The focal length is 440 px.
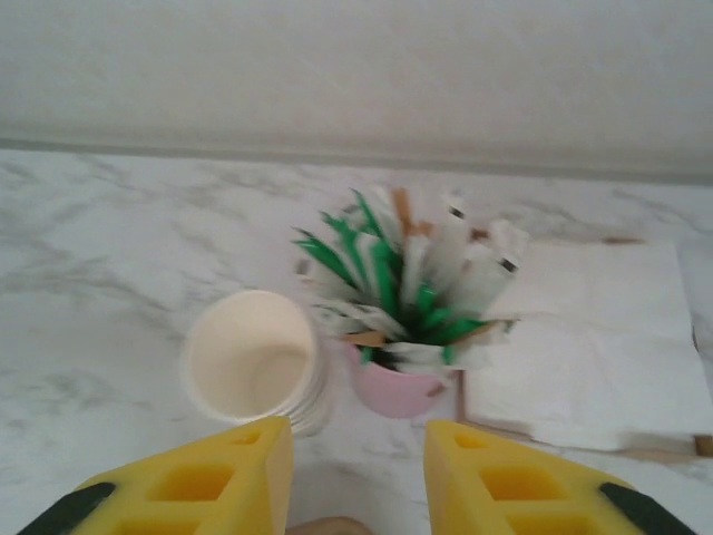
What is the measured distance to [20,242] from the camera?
0.582 meters

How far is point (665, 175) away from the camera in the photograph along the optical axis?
578 millimetres

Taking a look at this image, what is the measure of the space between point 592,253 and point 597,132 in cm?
17.7

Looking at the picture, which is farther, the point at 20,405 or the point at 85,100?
the point at 85,100

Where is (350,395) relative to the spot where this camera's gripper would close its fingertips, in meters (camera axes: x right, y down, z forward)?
(-0.007, 0.094, 0.366)

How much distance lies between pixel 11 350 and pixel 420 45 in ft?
1.897

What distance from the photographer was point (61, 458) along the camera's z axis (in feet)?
1.459

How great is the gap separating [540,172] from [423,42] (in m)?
0.244

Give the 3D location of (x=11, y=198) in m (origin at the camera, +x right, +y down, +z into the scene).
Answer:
(-0.491, -0.102, 0.620)

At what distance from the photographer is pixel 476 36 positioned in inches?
17.82

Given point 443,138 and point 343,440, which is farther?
point 443,138

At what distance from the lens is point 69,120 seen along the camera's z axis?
2.113ft

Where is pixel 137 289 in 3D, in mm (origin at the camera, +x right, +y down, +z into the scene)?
(-268, 22, 536)

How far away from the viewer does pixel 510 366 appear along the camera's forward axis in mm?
418

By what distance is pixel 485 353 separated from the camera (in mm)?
259

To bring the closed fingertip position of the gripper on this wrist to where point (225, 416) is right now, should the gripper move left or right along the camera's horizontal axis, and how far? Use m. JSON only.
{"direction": "left", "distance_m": 0.081}

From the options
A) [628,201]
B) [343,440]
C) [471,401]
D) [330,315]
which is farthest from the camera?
[628,201]

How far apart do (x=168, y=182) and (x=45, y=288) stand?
20.6 centimetres

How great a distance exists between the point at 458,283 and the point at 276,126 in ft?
1.355

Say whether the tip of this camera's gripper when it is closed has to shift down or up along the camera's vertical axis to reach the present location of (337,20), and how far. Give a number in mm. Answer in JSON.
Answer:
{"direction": "up", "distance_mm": 296}

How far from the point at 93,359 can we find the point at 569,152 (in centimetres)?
64.1

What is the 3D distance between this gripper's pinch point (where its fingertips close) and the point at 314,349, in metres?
0.195

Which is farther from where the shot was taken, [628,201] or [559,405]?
[628,201]

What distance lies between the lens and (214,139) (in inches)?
25.12

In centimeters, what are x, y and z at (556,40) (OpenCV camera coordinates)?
(20.5, -23.7, 44.8)

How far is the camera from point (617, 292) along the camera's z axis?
0.448 meters

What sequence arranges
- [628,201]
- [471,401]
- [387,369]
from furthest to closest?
1. [628,201]
2. [471,401]
3. [387,369]
